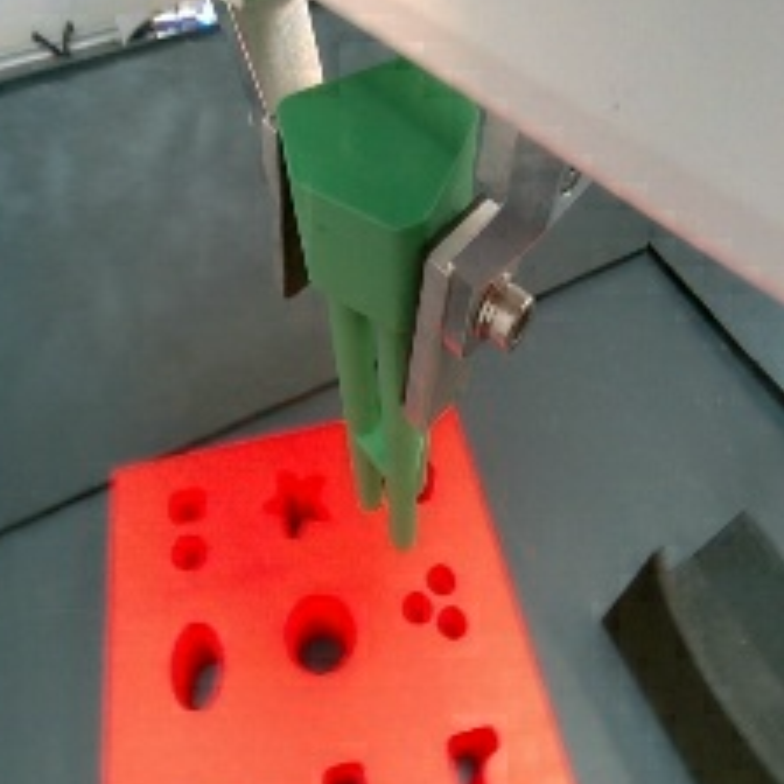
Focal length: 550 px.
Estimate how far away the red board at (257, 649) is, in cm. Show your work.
Actual size ≈ 23.3 cm
Edge pixels: (110, 649), (530, 649)
Size in pixels = 530 - 110 = 420 px
Depth = focal length * actual size / size in pixels = 550 * 23.3 / 420 = 30.5 cm
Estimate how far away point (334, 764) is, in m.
0.276
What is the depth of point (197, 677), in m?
0.331
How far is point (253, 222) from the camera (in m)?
0.409
